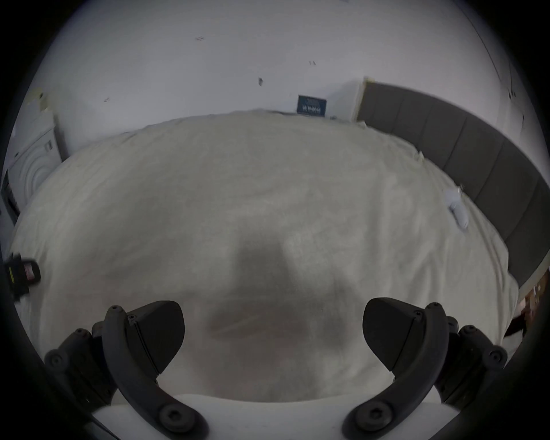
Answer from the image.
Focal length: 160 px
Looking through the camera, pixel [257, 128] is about 0.41 m away.
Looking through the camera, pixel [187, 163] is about 0.24 m away.
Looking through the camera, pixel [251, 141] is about 0.33 m away.
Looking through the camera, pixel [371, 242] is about 0.16 m away.
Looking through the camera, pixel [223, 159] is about 0.26 m away.
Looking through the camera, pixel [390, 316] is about 0.06 m away.
